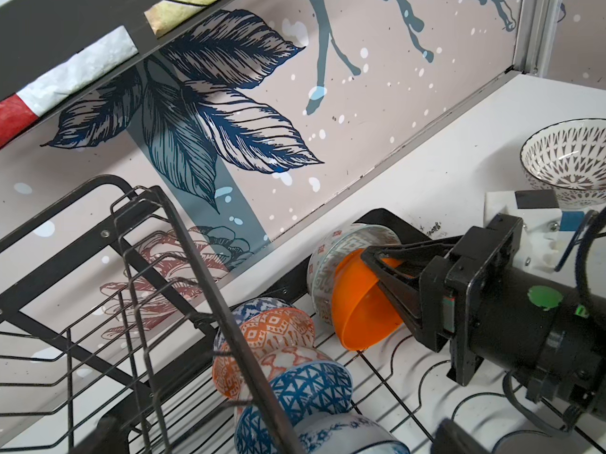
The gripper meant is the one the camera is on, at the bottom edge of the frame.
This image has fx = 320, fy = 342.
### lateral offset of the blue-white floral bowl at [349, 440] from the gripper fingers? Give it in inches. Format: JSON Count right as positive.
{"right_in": 2.1}

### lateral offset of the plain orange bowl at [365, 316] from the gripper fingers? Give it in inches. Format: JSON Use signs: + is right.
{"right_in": 3.7}

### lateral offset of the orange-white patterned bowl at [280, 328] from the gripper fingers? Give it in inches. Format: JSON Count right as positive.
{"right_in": 0.4}

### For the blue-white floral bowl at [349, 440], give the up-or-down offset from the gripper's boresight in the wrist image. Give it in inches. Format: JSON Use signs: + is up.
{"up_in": -4.5}

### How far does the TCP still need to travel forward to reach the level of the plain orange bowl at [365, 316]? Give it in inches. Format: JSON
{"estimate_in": 7.5}

